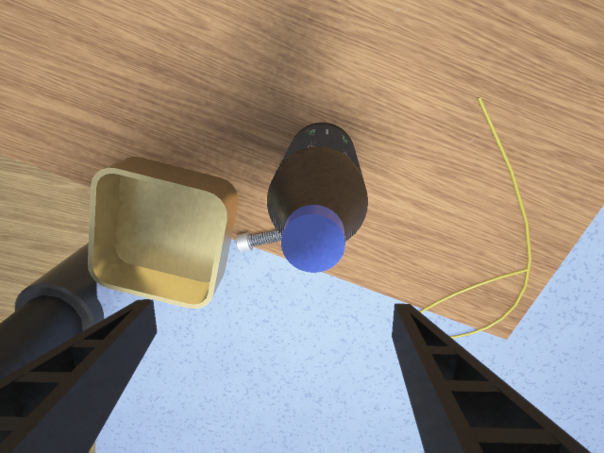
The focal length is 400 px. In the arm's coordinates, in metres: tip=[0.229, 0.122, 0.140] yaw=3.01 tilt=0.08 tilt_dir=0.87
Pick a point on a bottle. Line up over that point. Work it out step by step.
Bottle: pixel (317, 187)
Where the gripper would land: (300, 200)
Gap right in the picture ~ 0.008 m
Gap up in the picture ~ 0.005 m
Picture right, in the arm's axes = (cos(yaw), sin(yaw)) = (cos(3.01), sin(3.01)) = (-0.991, 0.131)
Picture up, in the arm's axes = (-sin(yaw), cos(yaw)) = (-0.131, -0.991)
Move = gap right * picture right + gap up * picture up = 0.008 * (-0.991, 0.131) + 0.005 * (-0.131, -0.991) = (-0.009, -0.004) m
New position = tip + move = (0.229, 0.122) + (-0.009, -0.004) = (0.220, 0.118) m
Distance to move = sqrt((-0.009)**2 + (-0.004)**2) = 0.010 m
Lined up before moving (within 0.02 m)? 0.010 < 0.02, so yes
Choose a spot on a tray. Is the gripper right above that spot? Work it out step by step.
Tray: pixel (160, 230)
Where the gripper would land: (300, 200)
Gap right in the picture ~ -0.152 m
Gap up in the picture ~ -0.091 m
Picture right, in the arm's axes = (cos(yaw), sin(yaw)) = (cos(3.01), sin(3.01)) = (-0.991, 0.131)
Picture up, in the arm's axes = (-sin(yaw), cos(yaw)) = (-0.131, -0.991)
Move = gap right * picture right + gap up * picture up = -0.152 * (-0.991, 0.131) + (-0.091) * (-0.131, -0.991) = (0.163, 0.070) m
New position = tip + move = (0.229, 0.122) + (0.163, 0.070) = (0.392, 0.192) m
Distance to move = sqrt(0.163**2 + 0.070**2) = 0.177 m
Lined up (within 0.02 m)? 0.177 >= 0.02, so no
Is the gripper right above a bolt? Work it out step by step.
Bolt: pixel (256, 240)
Where the gripper would land: (300, 200)
Gap right in the picture ~ -0.054 m
Gap up in the picture ~ -0.093 m
Picture right, in the arm's axes = (cos(yaw), sin(yaw)) = (cos(3.01), sin(3.01)) = (-0.991, 0.131)
Picture up, in the arm's axes = (-sin(yaw), cos(yaw)) = (-0.131, -0.991)
Move = gap right * picture right + gap up * picture up = -0.054 * (-0.991, 0.131) + (-0.093) * (-0.131, -0.991) = (0.066, 0.085) m
New position = tip + move = (0.229, 0.122) + (0.066, 0.085) = (0.295, 0.207) m
Distance to move = sqrt(0.066**2 + 0.085**2) = 0.108 m
Lined up (within 0.02 m)? 0.108 >= 0.02, so no
